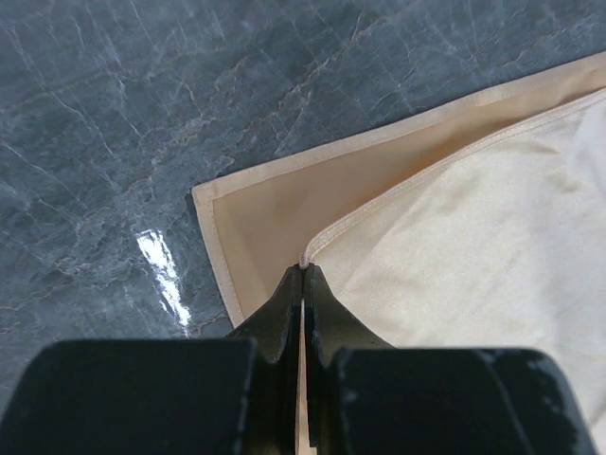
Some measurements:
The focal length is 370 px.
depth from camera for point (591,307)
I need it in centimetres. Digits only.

24.6

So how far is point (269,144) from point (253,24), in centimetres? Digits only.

5.6

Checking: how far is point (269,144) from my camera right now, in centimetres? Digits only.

18.5

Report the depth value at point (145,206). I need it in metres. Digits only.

0.177

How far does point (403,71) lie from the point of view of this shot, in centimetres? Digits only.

19.2

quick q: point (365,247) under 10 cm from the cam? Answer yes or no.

No

